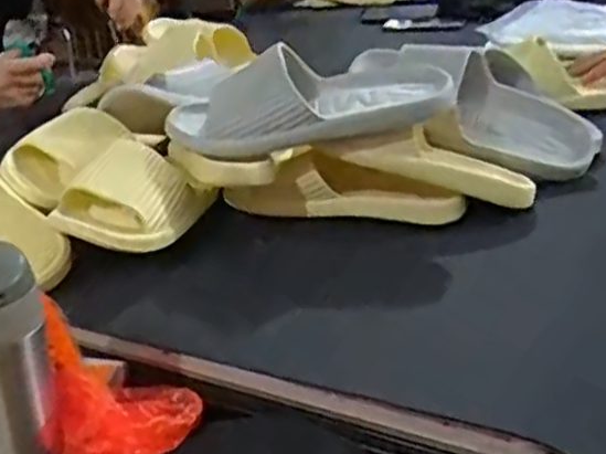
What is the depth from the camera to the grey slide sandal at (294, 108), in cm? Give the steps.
Edge pixels: (167, 130), (448, 74)
Actual span parallel to the image plane ≈ 28.1 cm
Apparent span = √((448 − 167)² + (130 − 74)²) = 287 px
Focal length ≈ 780 px
Distance = focal length × actual span / apparent span = 780 × 28.1 / 287 = 76.4 cm
